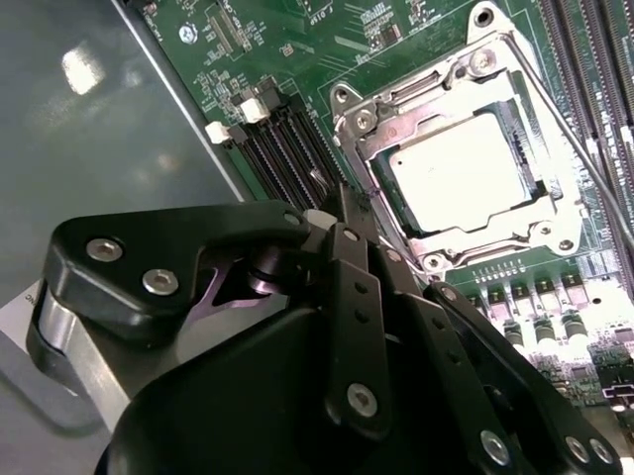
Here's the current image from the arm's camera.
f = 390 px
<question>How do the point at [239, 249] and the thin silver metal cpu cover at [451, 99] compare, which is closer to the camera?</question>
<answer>the point at [239, 249]</answer>
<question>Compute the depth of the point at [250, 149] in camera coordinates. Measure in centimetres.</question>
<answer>approximately 17.8 centimetres</answer>
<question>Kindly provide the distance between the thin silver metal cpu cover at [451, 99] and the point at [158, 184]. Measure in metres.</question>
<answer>approximately 0.113 metres</answer>
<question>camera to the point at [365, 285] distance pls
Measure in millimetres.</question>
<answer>approximately 95 millimetres</answer>
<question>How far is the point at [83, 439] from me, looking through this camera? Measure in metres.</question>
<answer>approximately 0.103 metres</answer>
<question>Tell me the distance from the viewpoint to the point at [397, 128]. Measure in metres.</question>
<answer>approximately 0.148 metres</answer>
